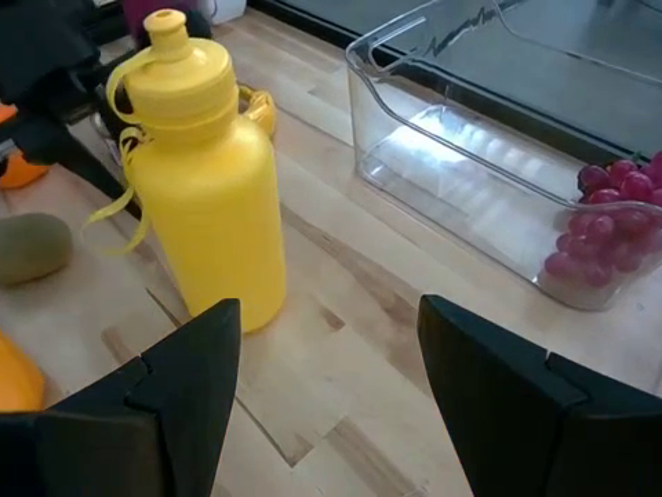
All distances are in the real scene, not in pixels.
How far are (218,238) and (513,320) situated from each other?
20.7cm

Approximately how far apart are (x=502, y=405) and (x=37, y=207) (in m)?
0.42

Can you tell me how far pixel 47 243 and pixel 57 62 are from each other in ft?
0.50

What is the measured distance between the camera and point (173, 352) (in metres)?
0.07

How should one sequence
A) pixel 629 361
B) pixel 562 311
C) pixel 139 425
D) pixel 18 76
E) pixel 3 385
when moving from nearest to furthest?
pixel 139 425, pixel 18 76, pixel 3 385, pixel 629 361, pixel 562 311

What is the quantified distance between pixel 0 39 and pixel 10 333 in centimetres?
19.9

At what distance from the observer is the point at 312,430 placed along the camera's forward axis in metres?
0.26

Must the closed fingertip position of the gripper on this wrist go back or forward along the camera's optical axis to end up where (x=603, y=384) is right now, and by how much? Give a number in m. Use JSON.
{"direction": "back", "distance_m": 0.042}

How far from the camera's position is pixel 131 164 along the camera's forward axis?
0.21m

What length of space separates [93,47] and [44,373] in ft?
0.68

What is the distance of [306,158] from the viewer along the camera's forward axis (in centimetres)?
42.1

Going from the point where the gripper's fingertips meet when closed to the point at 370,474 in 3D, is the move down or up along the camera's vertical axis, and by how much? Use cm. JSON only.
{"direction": "down", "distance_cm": 10.6}

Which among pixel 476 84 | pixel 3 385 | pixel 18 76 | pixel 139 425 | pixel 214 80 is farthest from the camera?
pixel 476 84

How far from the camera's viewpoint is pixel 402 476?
24.8 cm

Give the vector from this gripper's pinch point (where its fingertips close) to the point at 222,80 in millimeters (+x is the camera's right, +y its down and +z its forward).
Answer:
(-46, -86, 69)

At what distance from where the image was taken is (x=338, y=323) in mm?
309

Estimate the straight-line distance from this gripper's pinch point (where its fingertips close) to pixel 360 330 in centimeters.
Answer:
20.0

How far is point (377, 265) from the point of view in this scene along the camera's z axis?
0.34 meters

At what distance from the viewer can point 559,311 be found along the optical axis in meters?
0.32

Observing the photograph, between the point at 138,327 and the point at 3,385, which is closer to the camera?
the point at 3,385

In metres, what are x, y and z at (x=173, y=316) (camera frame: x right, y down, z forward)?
(-0.112, 0.048, 0.311)

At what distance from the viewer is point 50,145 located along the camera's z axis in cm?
24.3

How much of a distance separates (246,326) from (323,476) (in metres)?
0.10

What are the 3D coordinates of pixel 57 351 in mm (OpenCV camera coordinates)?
(-187, 70, 292)

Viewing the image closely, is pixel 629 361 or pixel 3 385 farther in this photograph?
pixel 629 361

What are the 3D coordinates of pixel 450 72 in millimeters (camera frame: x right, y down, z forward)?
(126, -187, 486)

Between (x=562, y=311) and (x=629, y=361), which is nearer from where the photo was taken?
(x=629, y=361)
